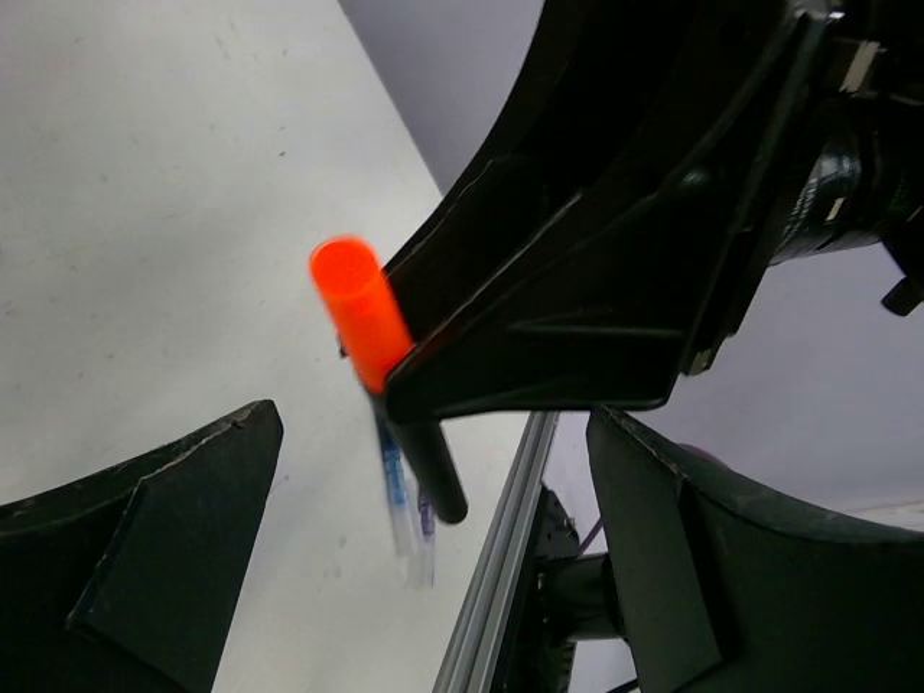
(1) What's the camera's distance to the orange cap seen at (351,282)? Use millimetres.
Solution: Depth: 125 mm.
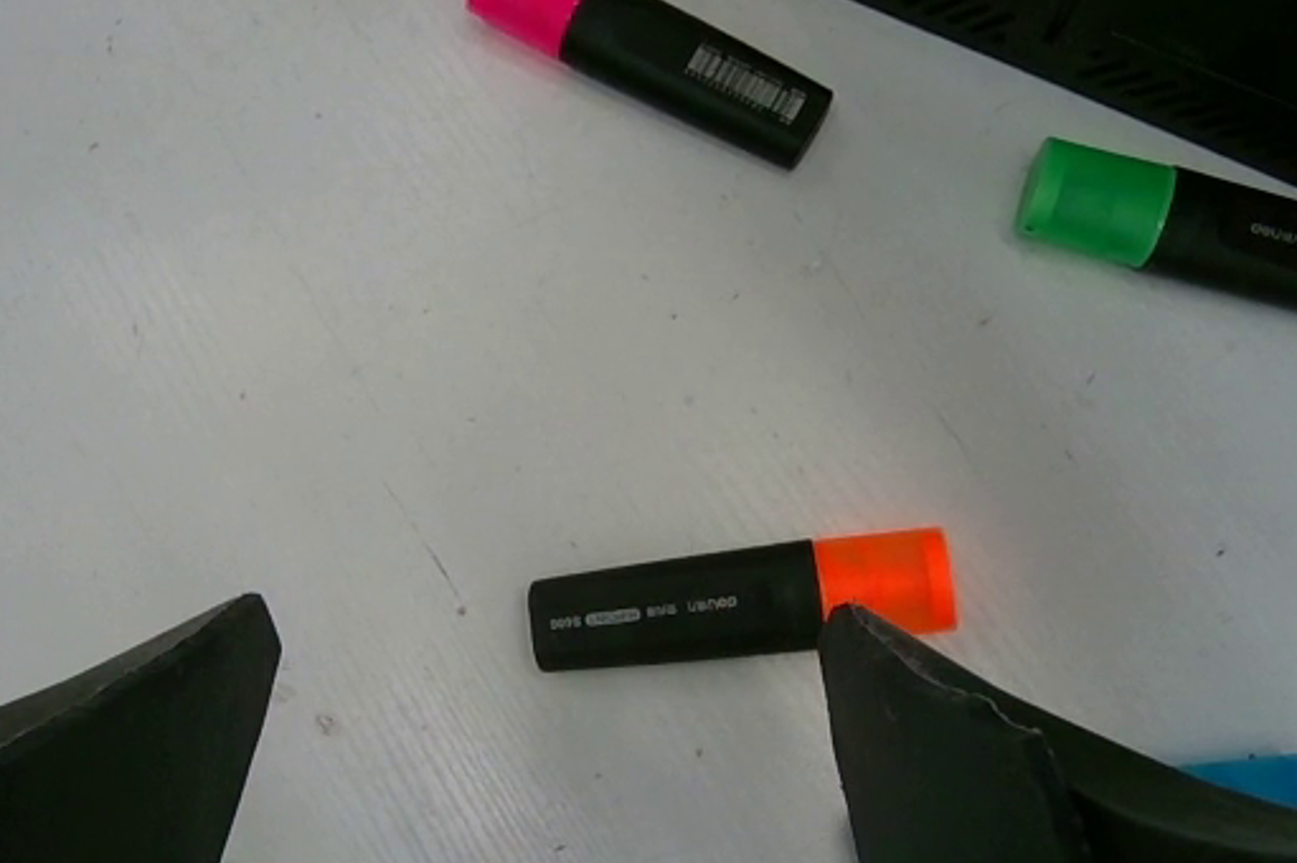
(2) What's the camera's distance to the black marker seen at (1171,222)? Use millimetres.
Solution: Depth: 243 mm.
